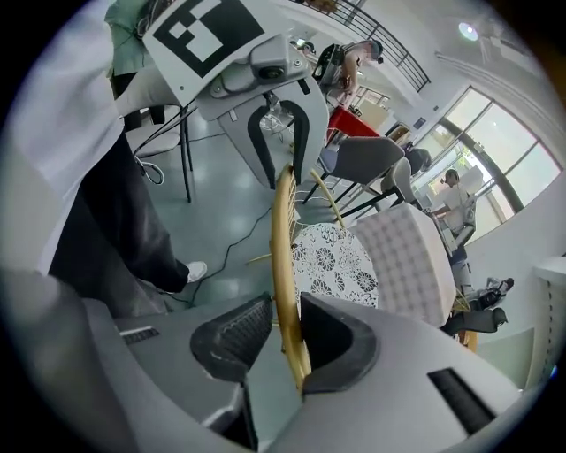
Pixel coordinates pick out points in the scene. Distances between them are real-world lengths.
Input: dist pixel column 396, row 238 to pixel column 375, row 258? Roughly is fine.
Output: 17 centimeters
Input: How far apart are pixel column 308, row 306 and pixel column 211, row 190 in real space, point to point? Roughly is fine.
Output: 104 centimeters
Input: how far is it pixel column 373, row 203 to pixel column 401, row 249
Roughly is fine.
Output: 47 centimeters
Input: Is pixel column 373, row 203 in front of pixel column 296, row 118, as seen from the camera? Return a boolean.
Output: False
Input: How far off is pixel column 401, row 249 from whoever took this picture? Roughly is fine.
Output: 55 centimeters
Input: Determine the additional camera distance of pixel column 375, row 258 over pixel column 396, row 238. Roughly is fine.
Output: 10 centimeters
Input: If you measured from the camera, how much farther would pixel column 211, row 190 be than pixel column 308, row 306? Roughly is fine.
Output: 82 centimeters
